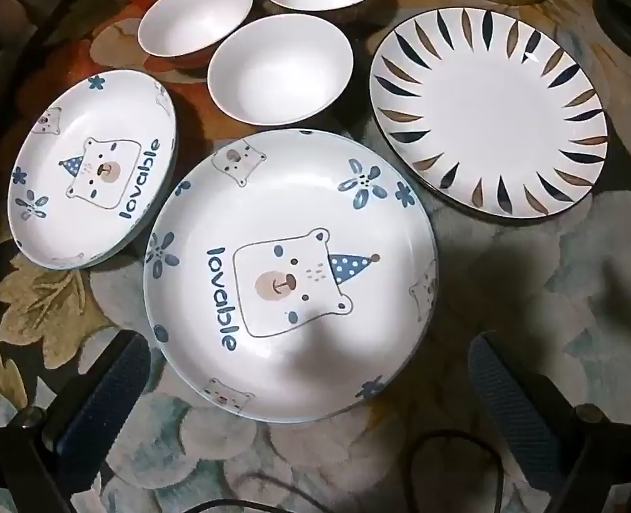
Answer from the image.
Does the surface at <578, 255> or the surface at <133, 201> sit farther from the camera? Answer in a sentence.
Out of the surface at <578, 255> and the surface at <133, 201>, the one further from the camera is the surface at <133, 201>.
Does the surface at <67, 57> or the surface at <84, 330> sit farther from the camera? Answer in a sentence.
Out of the surface at <67, 57> and the surface at <84, 330>, the one further from the camera is the surface at <67, 57>.
What's the spatial distance between the surface at <84, 330> and the surface at <286, 215>? (in metres) Answer in a sentence.
The surface at <286, 215> lies at a distance from the surface at <84, 330> of about 0.191 meters.
What's the distance to the surface at <529, 265> from the camera position? (in metres) Answer in a sentence.
The scene depth at the surface at <529, 265> is 0.245 meters.
What's the depth to the surface at <260, 256>? (in metres) Answer in a sentence.
The surface at <260, 256> lies at roughly 0.260 meters from the camera.
If I drew a straight line from the surface at <260, 256> to the surface at <133, 201>, how long would it be? (in metres) Answer in a sentence.
The surface at <260, 256> and the surface at <133, 201> are 0.118 meters apart.
